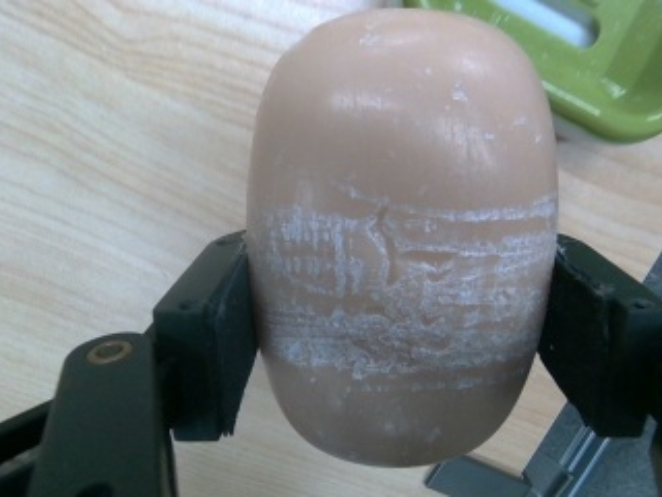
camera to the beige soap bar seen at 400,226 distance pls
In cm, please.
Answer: Its depth is about 7.0 cm.
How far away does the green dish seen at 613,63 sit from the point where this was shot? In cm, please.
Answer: 13.9 cm from the camera.
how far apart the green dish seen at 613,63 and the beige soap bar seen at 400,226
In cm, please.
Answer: 12.1 cm or so.
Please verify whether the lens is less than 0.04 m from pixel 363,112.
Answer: Nope.
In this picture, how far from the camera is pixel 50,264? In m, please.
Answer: Looks like 0.169 m.
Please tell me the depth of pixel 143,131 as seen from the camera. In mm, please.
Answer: About 156 mm.
